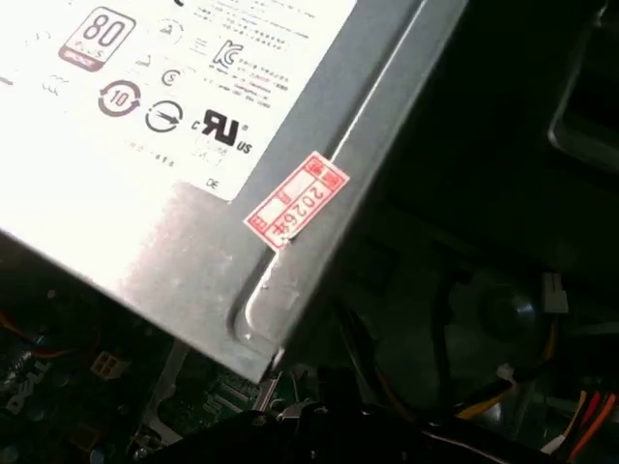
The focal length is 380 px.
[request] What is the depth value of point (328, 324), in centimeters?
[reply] Approx. 19.7 centimeters.
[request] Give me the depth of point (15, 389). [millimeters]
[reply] Approx. 180 millimeters.
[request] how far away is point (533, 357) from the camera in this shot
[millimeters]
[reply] Approx. 187 millimeters.
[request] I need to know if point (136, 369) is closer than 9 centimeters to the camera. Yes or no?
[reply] No.
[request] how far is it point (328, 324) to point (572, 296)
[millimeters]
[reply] Approx. 123 millimeters.
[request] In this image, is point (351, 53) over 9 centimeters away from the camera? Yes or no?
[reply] No.
